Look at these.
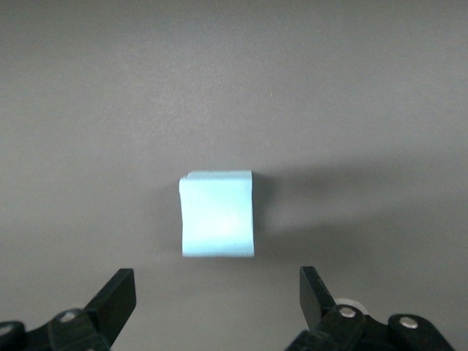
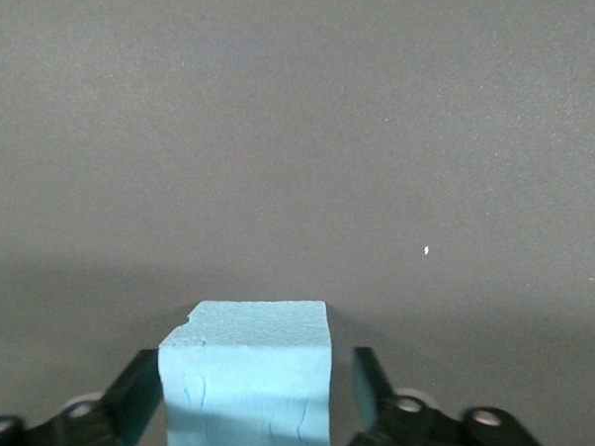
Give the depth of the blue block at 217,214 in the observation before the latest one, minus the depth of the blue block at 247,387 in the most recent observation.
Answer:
9.8 cm.
